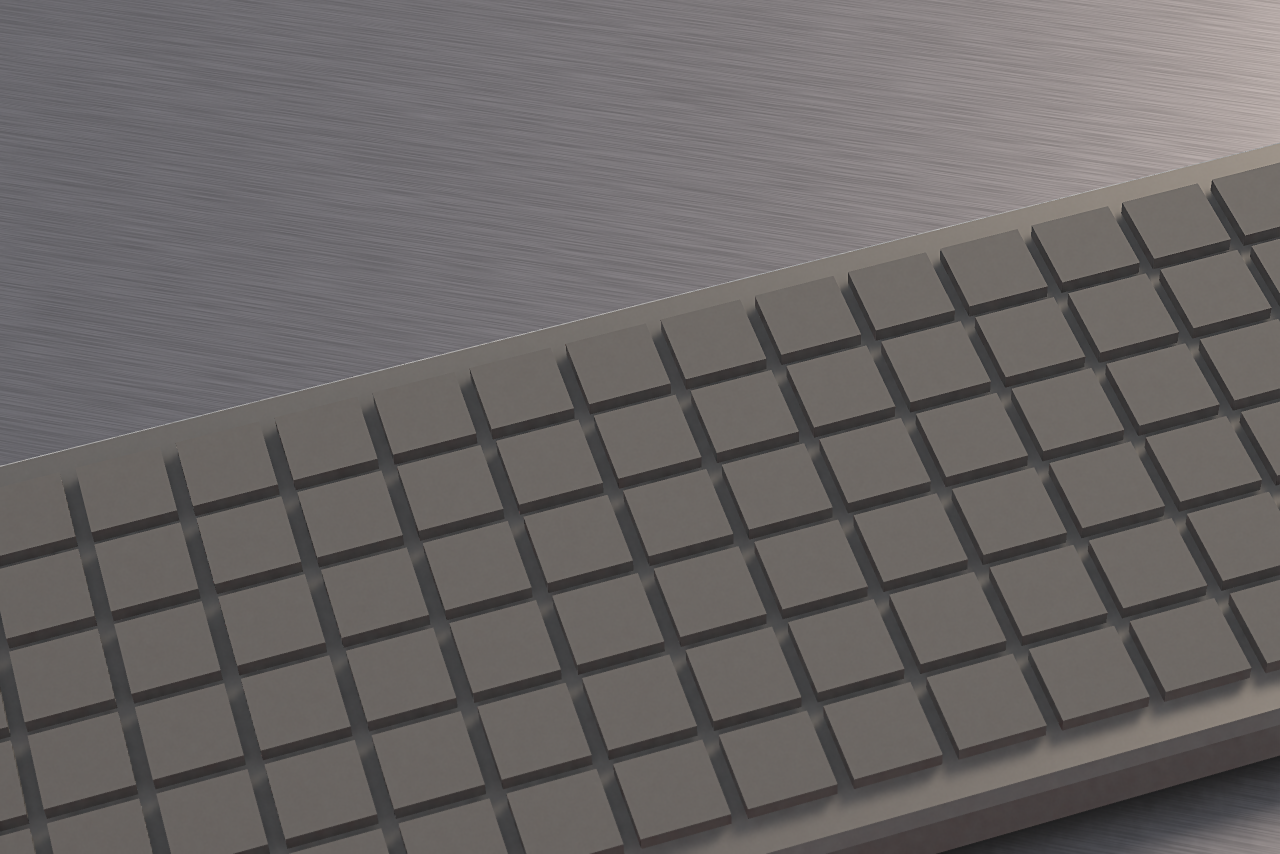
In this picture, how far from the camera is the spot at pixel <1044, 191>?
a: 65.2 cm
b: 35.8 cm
a
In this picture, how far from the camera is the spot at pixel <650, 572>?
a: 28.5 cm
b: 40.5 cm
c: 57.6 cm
c
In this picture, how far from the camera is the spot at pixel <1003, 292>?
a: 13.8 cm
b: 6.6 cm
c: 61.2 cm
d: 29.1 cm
c
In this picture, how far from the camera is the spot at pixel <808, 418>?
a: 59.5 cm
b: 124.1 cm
a
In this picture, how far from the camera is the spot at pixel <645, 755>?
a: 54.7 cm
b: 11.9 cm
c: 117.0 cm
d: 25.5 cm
a
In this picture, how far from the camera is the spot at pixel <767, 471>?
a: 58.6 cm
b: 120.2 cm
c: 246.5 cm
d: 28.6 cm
a
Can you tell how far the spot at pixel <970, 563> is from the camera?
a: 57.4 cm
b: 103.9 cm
a
